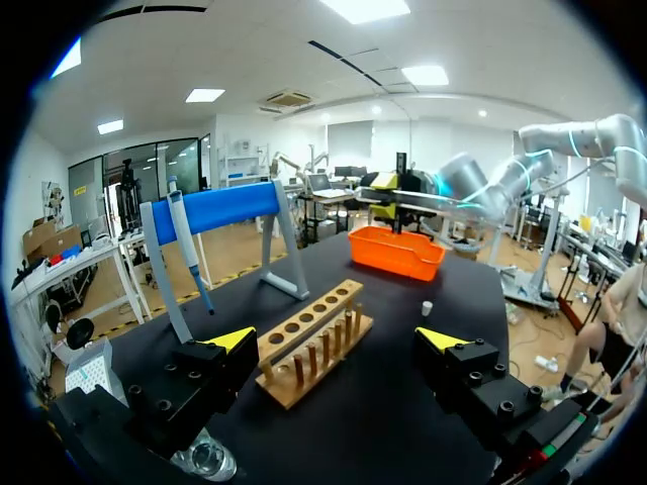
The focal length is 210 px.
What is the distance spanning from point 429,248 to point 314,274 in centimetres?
37.7

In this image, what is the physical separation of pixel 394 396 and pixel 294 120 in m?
6.180

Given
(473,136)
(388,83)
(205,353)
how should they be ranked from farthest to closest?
1. (473,136)
2. (388,83)
3. (205,353)

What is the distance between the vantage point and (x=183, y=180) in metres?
4.372

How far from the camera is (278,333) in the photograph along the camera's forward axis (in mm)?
271

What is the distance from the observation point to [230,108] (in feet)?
11.210

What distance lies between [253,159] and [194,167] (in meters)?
1.842

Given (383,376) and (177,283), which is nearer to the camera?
(383,376)

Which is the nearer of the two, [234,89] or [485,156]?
[234,89]

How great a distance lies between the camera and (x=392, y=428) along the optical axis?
0.204m

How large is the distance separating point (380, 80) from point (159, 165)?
527.1cm

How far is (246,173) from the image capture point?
172.96 inches

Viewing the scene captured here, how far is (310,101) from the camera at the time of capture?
3.673 meters

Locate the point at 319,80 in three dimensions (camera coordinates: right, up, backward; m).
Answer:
(-0.235, 2.786, -2.632)

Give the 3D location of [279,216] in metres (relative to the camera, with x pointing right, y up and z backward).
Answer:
(-0.120, 0.079, -0.453)

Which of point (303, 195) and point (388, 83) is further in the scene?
point (388, 83)

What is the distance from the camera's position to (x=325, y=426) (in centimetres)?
21.2

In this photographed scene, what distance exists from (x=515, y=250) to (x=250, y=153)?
594.6cm

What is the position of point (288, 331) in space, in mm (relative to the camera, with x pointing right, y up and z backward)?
(-66, -113, -288)

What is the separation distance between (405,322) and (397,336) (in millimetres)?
50

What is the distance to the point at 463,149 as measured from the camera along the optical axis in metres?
3.864

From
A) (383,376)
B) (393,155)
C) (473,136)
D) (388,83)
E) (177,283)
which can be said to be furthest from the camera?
(393,155)

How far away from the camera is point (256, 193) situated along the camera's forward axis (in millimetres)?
397
